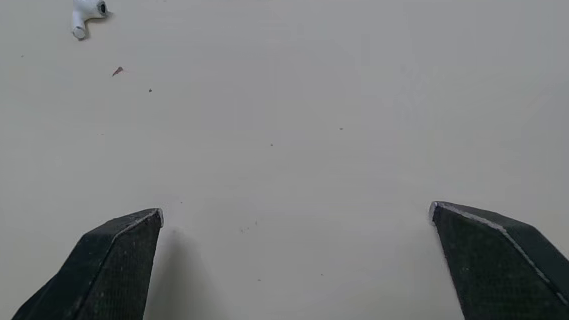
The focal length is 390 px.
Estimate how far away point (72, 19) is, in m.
0.195
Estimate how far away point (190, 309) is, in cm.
9.7
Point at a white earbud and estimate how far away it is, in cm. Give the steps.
Position in the image: (90, 7)
Opposite edges: (72, 15), (106, 15)
Span in pixels = 106 - 72 = 34 px
Physical span ≈ 1.7 cm
Depth = focal length * physical span / span in pixels = 390 * 1.7 / 34 = 19.5 cm
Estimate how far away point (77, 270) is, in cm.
6.6
